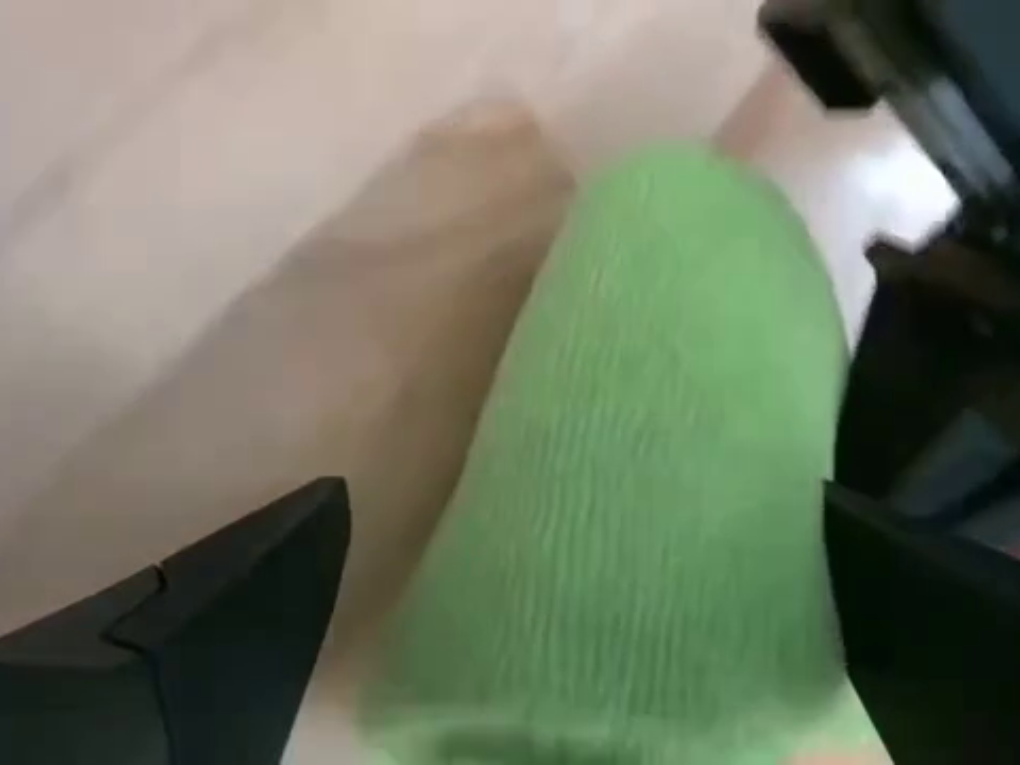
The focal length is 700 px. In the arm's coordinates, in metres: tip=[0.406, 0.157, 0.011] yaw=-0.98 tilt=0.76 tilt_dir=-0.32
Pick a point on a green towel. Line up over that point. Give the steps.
Green towel: at (613, 634)
Where the gripper would land: (586, 503)
Gap right in the picture ≈ -0.012 m (as if seen from straight overhead; perspective puts the point's pixel right of the landing spot)
Gap up in the picture ≈ -0.014 m
Picture right, in the arm's axes = (cos(yaw), sin(yaw)) = (cos(-0.98), sin(-0.98)) = (0.557, -0.830)
Picture up, in the arm's axes = (-sin(yaw), cos(yaw)) = (0.830, 0.557)
Move = gap right * picture right + gap up * picture up = -0.012 * (0.557, -0.830) + (-0.014) * (0.830, 0.557) = (-0.018, 0.002) m
Target = tip + move = (0.406, 0.157) + (-0.018, 0.002) = (0.388, 0.159) m
Length of the move = sqrt((-0.018)^2 + 0.002^2) = 0.018 m
Lined up already (within 0.02 m)? 0.018 < 0.02, so yes
